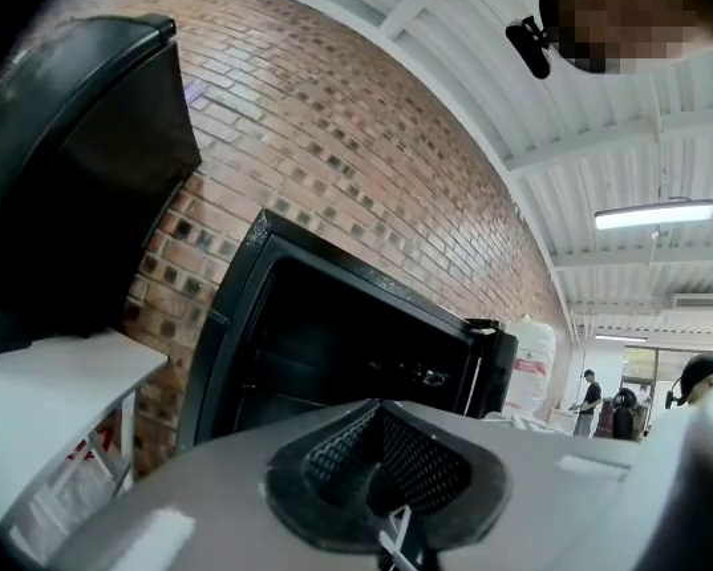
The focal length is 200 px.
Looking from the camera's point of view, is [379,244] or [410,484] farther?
[379,244]

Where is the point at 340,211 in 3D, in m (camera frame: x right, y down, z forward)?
(-0.055, -0.242, 0.648)

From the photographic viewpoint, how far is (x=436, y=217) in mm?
866

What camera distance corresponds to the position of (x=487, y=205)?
1131mm

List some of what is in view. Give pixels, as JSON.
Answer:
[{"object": "open fridge", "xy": [343, 347]}]

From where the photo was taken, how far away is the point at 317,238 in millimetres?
206

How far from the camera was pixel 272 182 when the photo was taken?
1.818 ft

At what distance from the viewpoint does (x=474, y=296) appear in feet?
3.223

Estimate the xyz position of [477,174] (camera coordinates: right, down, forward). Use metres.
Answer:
(0.769, -0.755, 1.100)

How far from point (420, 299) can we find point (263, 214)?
0.669 feet

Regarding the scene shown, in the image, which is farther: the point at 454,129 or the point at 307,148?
the point at 454,129

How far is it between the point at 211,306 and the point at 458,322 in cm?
31.0

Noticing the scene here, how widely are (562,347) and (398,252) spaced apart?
4.268 meters

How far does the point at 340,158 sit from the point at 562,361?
16.288 ft

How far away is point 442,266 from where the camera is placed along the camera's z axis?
2.838 feet

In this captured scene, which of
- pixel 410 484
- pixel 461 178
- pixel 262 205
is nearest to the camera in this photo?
pixel 410 484

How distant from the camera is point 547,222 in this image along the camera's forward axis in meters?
1.850

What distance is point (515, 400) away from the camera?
63.4 centimetres
